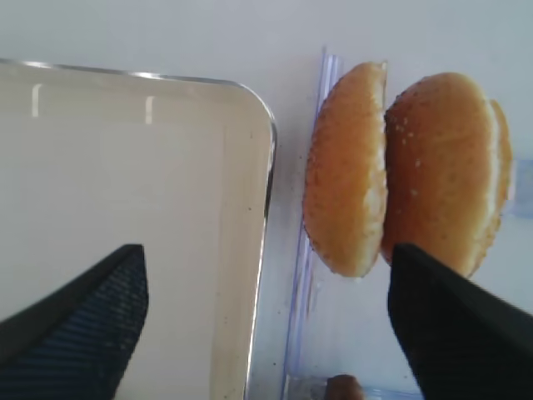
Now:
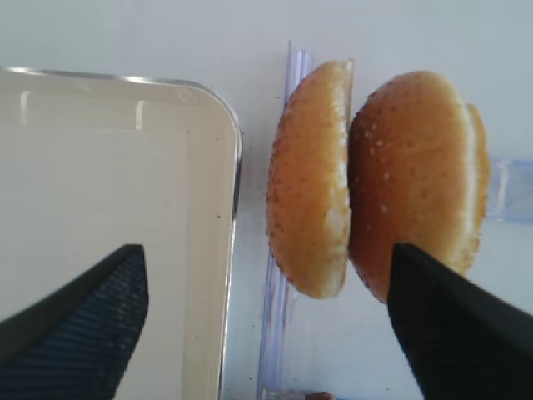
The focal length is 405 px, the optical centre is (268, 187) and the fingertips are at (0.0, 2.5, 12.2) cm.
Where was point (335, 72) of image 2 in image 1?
[372, 70]
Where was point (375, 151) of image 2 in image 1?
[406, 142]
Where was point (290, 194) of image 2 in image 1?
[330, 176]
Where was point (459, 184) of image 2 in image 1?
[484, 169]
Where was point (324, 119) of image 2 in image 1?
[364, 110]
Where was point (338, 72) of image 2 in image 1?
[375, 71]
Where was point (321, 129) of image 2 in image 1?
[361, 118]
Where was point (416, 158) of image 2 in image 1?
[446, 146]
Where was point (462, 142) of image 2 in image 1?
[487, 133]
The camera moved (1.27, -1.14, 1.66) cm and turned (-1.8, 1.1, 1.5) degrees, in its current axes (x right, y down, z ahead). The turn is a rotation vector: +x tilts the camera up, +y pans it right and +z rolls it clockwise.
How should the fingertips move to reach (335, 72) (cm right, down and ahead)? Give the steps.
Same point in image 1: (372, 70)
Lens distortion: small
Corrected for the turn = (372, 70) rotated by (1.8, -1.1, -1.5) degrees = (361, 54)
Parallax in x = 361 − 335 = 26 px
Pixels from centre = 361 − 268 = 93 px
Depth = (focal length × move right − pixels from centre × move ahead) / parallax = (405 × 1.27 − 93 × 1.66) / 26 = (514.35 − 154.38) / 26 = 359.97 / 26 = 13.8 cm
Right of the camera = (x − centre x) × depth / focal length = (335 − 268) × 13.8 / 405 = 2.3 cm
Down from the camera = (y − centre y) × depth / focal length = (72 − 187) × 13.8 / 405 = -3.9 cm
Offset = (right, down, depth) − fingertips = (2.3, -3.9, 13.8) − (0.0, 2.5, 12.2) = (2.3, -6.4, 1.6) cm
If I closed now, would that point be between the fingertips? no
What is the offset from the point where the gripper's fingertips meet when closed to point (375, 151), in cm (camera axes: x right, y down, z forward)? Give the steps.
Same point in image 1: (406, 142)
Lens distortion: small
Corrected for the turn = (406, 142) rotated by (1.8, -1.1, -1.5) degrees = (397, 126)
Parallax in y = 126 − 151 = -25 px
Pixels from centre = 126 − 187 = -61 px
Depth = (focal length × move down − pixels from centre × move ahead) / parallax = (405 × (-1.14) − (-61) × 1.66) / (-25) = (-461.7 − (-101.26)) / (-25) = -360.44 / (-25) = 14.4 cm
Right of the camera = (x − centre x) × depth / focal length = (375 − 268) × 14.4 / 405 = 3.8 cm
Down from the camera = (y − centre y) × depth / focal length = (151 − 187) × 14.4 / 405 = -1.3 cm
Offset = (right, down, depth) − fingertips = (3.8, -1.3, 14.4) − (0.0, 2.5, 12.2) = (3.8, -3.8, 2.2) cm
If I closed now, would that point be between the fingertips? no
